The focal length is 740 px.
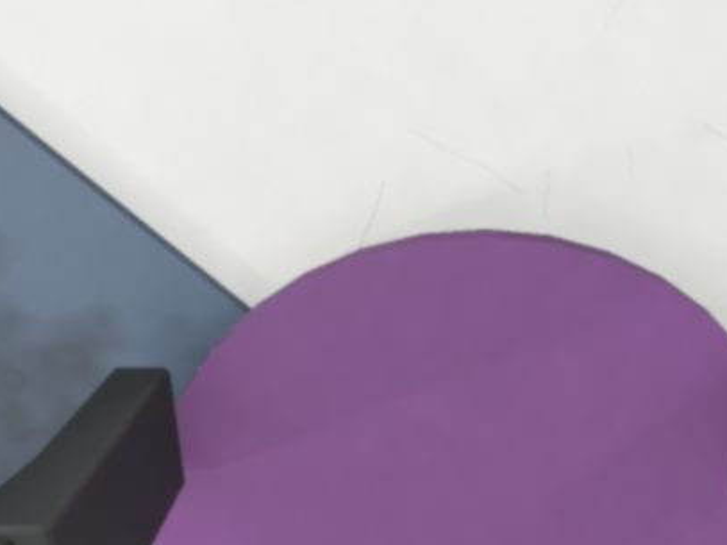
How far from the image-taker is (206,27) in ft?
0.32

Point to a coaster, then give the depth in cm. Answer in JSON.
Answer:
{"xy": [467, 433], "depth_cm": 11.1}

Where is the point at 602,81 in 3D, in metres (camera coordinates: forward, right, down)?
(0.098, 0.032, -0.026)

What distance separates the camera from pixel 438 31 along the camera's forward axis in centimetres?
9.7

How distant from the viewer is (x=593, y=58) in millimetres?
97

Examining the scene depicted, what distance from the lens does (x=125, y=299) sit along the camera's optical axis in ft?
0.36

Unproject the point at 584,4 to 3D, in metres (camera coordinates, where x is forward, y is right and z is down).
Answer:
(0.094, 0.029, -0.035)

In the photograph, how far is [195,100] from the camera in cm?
10.2

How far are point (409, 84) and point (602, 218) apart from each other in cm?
3.3

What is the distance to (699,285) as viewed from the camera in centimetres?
10.7

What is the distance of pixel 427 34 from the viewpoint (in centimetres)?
9.7

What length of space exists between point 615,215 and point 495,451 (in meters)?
0.04

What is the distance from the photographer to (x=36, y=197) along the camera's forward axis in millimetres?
106
